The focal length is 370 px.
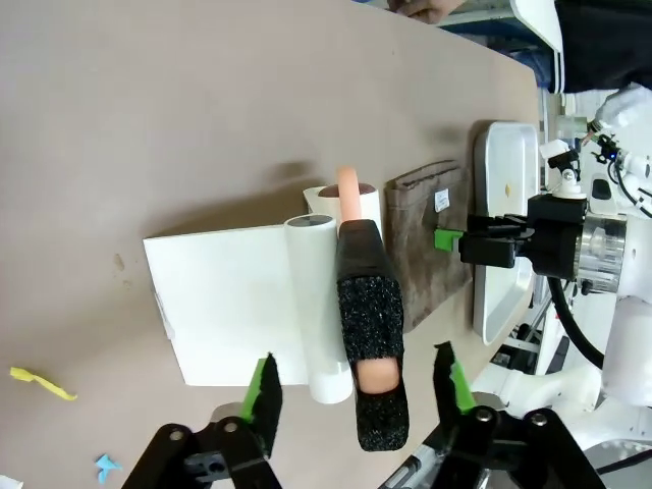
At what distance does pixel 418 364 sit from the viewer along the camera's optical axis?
455mm

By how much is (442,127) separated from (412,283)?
0.188 meters

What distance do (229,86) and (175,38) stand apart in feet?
0.160

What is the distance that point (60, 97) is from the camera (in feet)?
0.481

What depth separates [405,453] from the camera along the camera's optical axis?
19.38 inches

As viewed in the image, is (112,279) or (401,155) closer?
(112,279)

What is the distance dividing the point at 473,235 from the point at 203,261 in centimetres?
28.1

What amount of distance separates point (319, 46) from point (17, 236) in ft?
0.813

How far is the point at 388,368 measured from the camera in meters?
0.128

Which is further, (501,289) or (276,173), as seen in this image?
(501,289)

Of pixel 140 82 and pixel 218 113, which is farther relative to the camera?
pixel 218 113

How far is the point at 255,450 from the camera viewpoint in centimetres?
8.4

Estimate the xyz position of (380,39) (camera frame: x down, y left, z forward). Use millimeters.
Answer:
(-200, -52, 310)

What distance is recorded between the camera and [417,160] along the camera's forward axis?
14.94 inches

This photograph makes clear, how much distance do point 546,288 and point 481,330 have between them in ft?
5.214

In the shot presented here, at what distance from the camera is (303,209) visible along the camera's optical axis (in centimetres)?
27.9

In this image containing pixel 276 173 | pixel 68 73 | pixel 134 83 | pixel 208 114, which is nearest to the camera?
pixel 68 73

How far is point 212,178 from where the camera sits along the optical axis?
0.222 m

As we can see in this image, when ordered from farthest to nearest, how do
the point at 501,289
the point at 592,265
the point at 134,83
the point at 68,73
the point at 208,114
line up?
the point at 501,289 → the point at 592,265 → the point at 208,114 → the point at 134,83 → the point at 68,73

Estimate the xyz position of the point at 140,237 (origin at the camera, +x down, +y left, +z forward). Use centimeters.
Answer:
(-0.7, 10.7, 19.5)

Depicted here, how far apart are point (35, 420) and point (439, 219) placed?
42.2 centimetres

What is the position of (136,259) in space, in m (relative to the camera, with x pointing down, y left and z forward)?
(0.005, 0.110, 0.195)

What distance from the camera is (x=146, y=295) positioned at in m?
0.202
